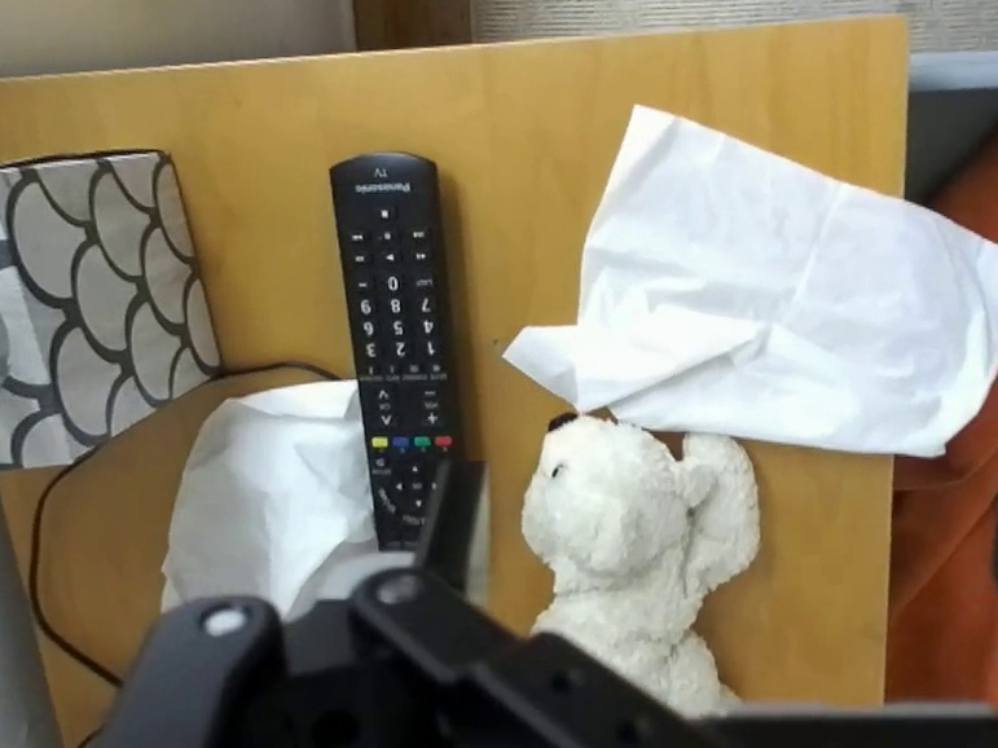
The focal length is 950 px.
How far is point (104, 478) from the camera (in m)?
0.520
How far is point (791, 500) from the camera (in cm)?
47.9
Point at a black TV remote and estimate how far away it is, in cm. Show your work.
Location: (388, 221)
Endpoints: (354, 355), (451, 344)
Apparent span = sqrt((451 - 354)^2 + (355 - 344)^2) = 98 px
True span: about 4.9 cm
Distance from the camera = focal length * true span / apparent span = 950 * 4.9 / 98 = 47.5 cm
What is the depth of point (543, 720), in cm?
8.4
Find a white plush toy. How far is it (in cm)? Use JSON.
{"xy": [641, 519], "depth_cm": 41.8}
